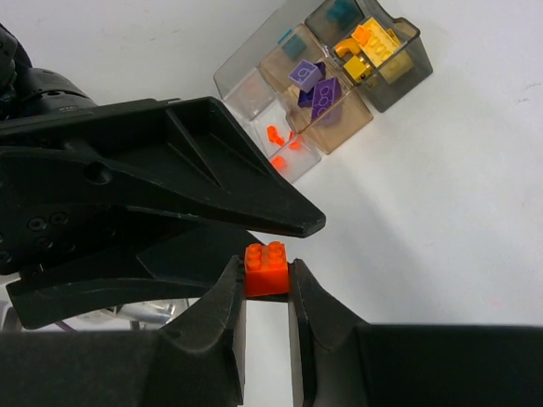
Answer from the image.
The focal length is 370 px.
> From where the camera sits, does the spot at pixel <277, 62> lie nearer than the spot at pixel <414, 122>?
No.
> Which sits further from the lens, the spot at pixel <283, 314> or the spot at pixel <285, 61>?
The spot at pixel <285, 61>.
> What's the z-distance of the spot at pixel <219, 133> from the camera in inches? Round it.
About 7 inches.
